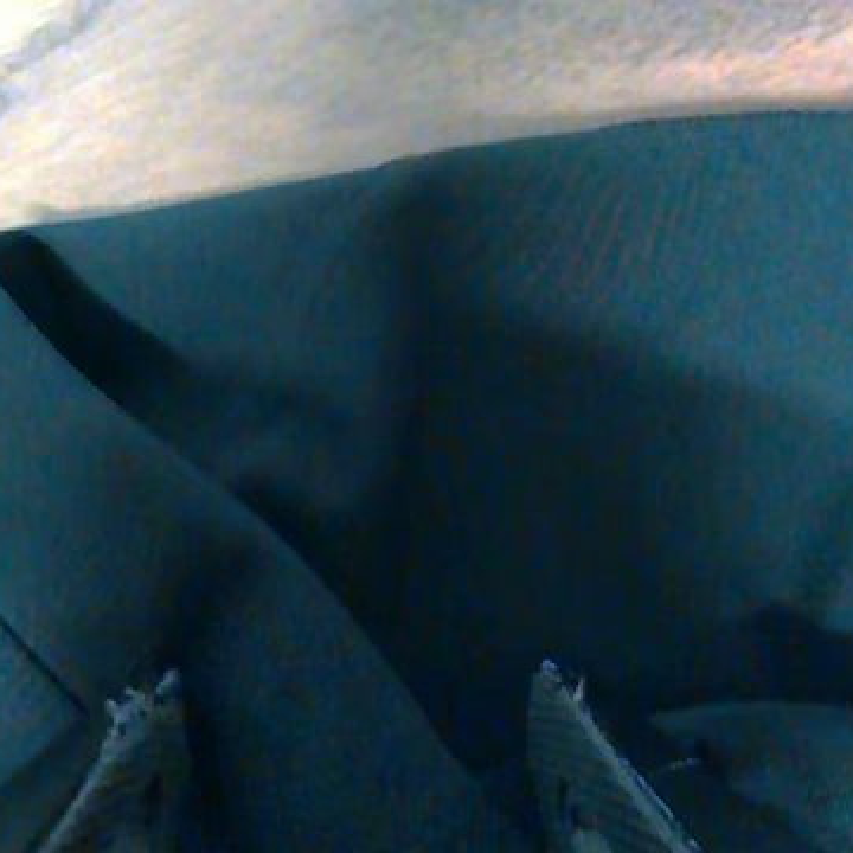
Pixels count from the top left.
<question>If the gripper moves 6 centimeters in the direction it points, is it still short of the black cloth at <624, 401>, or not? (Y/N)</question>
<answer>N</answer>
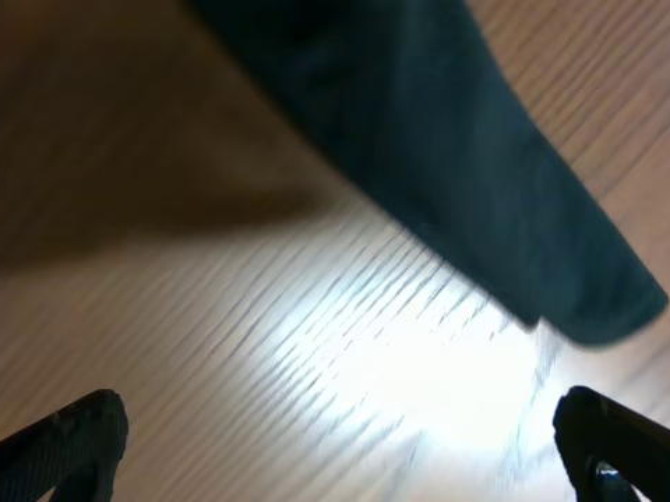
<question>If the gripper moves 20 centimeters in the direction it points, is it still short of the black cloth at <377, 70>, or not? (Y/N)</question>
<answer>N</answer>
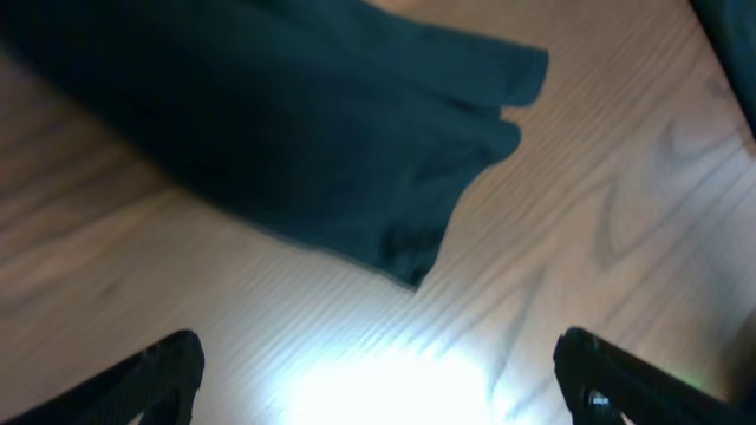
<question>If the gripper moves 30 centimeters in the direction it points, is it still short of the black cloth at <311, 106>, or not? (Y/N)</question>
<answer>N</answer>
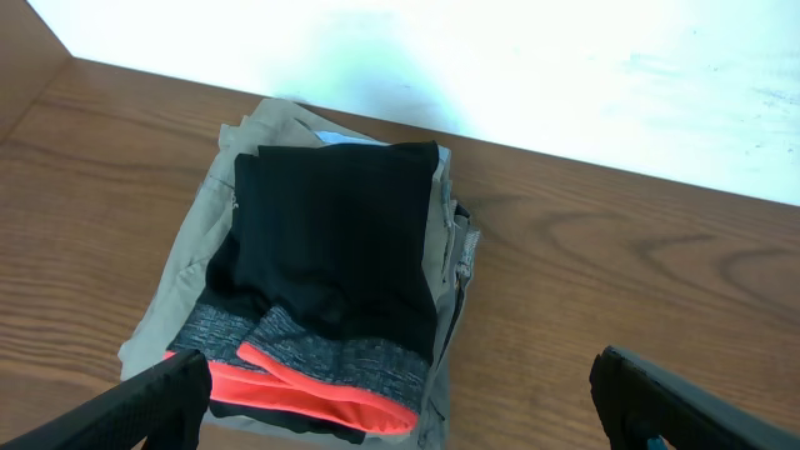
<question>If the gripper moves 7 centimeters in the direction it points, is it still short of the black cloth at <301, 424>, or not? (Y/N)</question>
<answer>Y</answer>
